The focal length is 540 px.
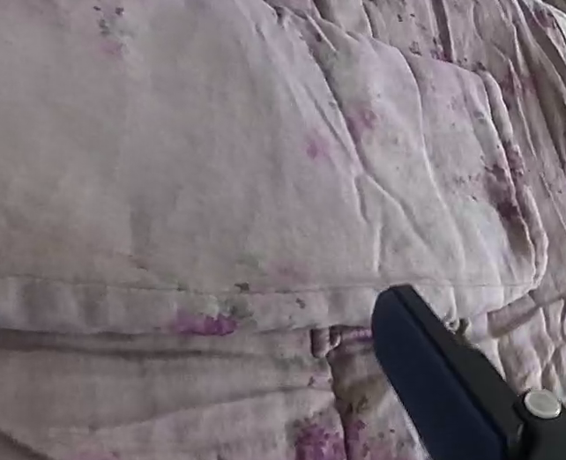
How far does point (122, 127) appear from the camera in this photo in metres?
0.192

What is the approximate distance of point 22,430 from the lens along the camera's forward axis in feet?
0.500

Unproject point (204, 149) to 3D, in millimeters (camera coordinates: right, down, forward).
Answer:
(-30, -31, 209)

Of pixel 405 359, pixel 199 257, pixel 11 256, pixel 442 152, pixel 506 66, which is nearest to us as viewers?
pixel 405 359

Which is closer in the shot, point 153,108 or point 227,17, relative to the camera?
point 153,108

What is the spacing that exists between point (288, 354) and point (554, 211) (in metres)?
0.239

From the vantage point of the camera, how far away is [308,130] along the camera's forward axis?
248mm

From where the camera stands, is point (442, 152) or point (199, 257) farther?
point (442, 152)

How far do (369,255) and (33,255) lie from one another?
14.1 cm

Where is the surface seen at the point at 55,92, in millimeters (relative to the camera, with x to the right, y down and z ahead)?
(-83, -50, 183)

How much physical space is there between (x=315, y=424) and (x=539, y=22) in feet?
1.200

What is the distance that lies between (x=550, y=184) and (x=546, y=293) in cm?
8.4

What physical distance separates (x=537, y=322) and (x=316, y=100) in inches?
7.53

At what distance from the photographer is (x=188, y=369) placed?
7.68 inches

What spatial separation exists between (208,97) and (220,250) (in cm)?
6.6

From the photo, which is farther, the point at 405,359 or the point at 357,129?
the point at 357,129

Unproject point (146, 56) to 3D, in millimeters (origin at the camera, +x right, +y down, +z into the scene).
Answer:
(-55, -72, 212)

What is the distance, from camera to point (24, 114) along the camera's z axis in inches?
6.82

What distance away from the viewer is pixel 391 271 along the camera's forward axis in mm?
243

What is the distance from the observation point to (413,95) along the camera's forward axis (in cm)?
31.1

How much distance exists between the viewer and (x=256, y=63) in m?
0.244

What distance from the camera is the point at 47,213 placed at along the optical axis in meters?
0.168

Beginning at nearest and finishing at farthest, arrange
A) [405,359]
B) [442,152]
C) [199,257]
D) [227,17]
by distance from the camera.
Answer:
[405,359] → [199,257] → [227,17] → [442,152]
